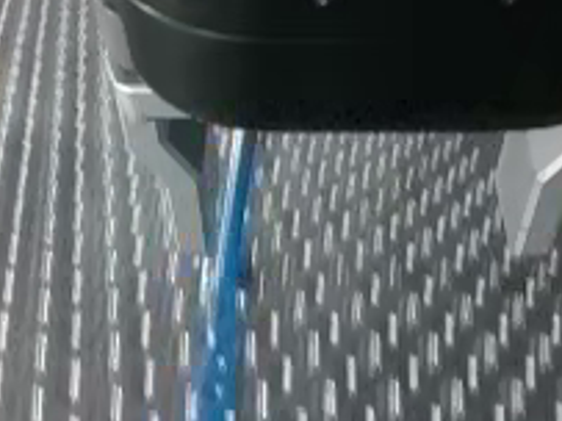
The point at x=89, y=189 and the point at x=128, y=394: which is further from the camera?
the point at x=89, y=189

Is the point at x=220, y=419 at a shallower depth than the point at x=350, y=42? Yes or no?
no

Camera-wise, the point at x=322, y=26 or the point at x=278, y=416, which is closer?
the point at x=322, y=26

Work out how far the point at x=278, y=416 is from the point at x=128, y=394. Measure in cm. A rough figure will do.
approx. 4 cm

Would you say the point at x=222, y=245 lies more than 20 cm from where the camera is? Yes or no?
yes

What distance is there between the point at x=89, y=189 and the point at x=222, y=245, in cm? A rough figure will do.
approx. 6 cm

